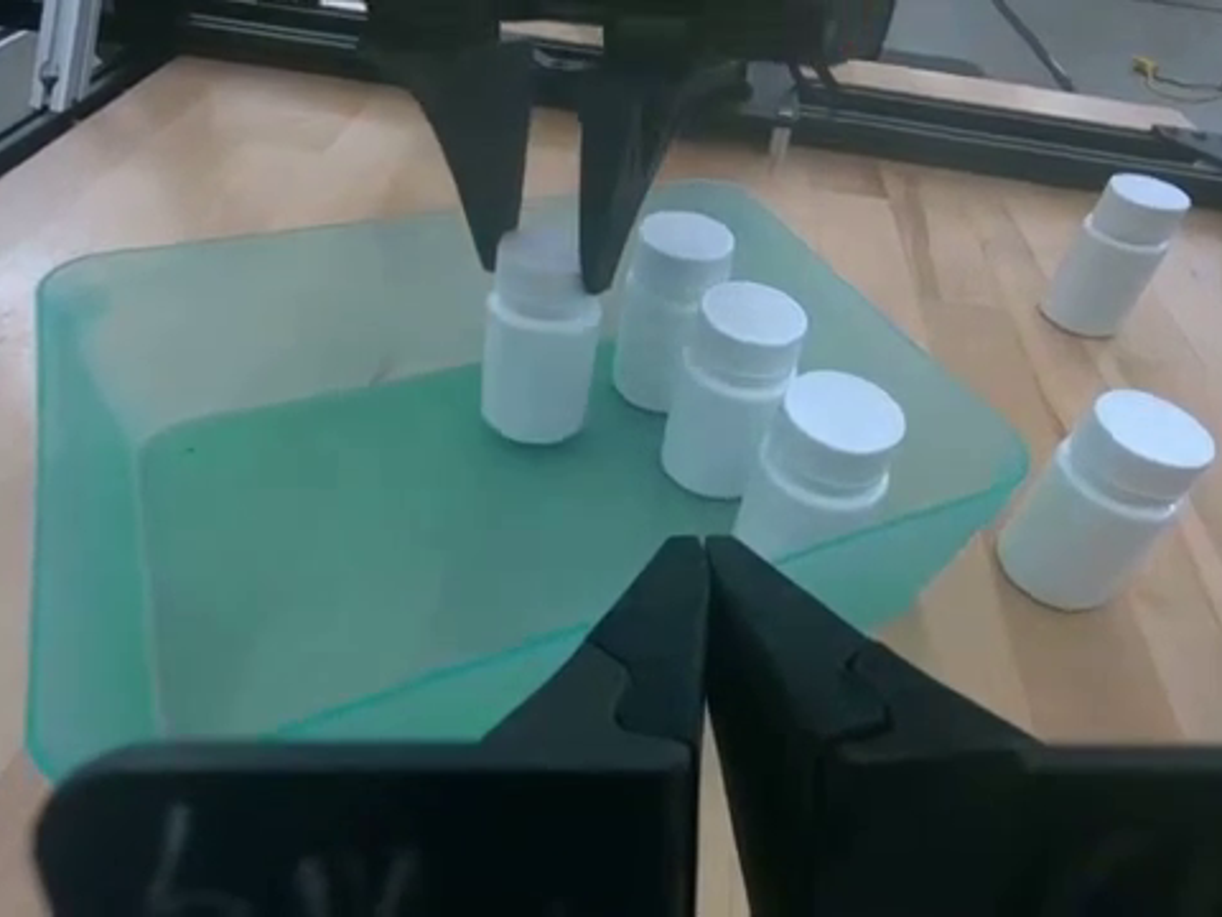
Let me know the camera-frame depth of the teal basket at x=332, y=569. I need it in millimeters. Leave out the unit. 266
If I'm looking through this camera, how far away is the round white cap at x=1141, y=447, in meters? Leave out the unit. 0.247
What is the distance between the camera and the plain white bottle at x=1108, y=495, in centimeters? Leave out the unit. 25.7
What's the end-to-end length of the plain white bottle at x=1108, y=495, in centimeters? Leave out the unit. 7.6
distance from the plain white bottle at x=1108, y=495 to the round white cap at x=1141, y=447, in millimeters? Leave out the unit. 18
